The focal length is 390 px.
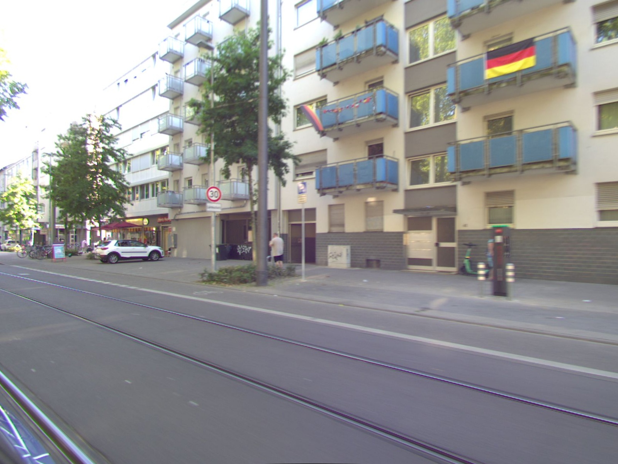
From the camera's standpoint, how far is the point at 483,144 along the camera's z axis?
42.2ft

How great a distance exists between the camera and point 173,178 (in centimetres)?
2998

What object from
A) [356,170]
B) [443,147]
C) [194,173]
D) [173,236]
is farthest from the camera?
[173,236]

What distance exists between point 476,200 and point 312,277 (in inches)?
270

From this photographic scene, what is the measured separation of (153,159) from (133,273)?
700 inches

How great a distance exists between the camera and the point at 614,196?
1155 cm

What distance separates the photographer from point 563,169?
40.3ft

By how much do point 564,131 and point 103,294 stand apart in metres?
14.3

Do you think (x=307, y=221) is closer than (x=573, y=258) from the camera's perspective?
No

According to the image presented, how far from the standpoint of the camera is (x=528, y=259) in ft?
42.7

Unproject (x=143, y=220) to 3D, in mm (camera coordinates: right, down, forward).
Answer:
(-15317, -987, 36010)

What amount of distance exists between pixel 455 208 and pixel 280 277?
726 cm

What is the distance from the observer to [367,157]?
16090 millimetres

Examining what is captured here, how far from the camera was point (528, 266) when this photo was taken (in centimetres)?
1297

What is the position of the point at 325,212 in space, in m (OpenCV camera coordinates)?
(0.85, -0.93, 19.43)

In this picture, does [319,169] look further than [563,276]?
Yes

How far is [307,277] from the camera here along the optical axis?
14.9 m

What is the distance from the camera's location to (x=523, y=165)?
12041mm

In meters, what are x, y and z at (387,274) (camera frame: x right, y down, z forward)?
(3.18, 1.65, 15.48)

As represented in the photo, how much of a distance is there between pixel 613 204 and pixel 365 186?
27.5 ft

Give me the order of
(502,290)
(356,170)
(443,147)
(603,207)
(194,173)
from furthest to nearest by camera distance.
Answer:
1. (194,173)
2. (356,170)
3. (443,147)
4. (603,207)
5. (502,290)

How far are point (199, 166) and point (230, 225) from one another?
4.62 meters

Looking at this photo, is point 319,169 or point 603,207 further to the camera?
point 319,169
